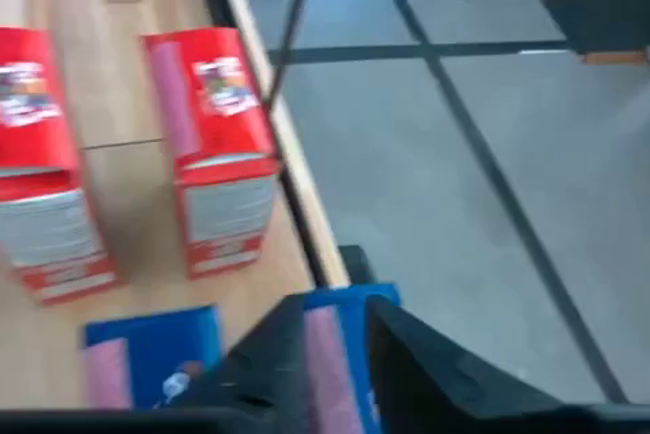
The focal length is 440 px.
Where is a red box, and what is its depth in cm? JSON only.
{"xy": [217, 130], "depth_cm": 16.7}
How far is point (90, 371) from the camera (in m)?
0.13
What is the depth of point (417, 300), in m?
1.29
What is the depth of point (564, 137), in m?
1.74
